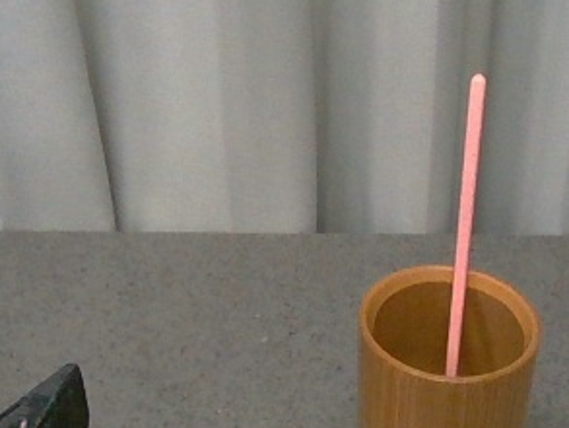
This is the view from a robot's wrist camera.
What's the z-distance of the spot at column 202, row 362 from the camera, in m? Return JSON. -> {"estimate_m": 0.524}
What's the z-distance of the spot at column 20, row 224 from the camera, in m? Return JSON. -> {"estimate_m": 0.674}
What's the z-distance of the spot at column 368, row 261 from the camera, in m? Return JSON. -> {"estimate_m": 0.617}
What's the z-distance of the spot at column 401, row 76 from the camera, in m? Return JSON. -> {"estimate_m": 0.598}
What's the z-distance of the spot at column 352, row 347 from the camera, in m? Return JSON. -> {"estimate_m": 0.531}
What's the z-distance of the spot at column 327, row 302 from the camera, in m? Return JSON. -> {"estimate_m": 0.574}
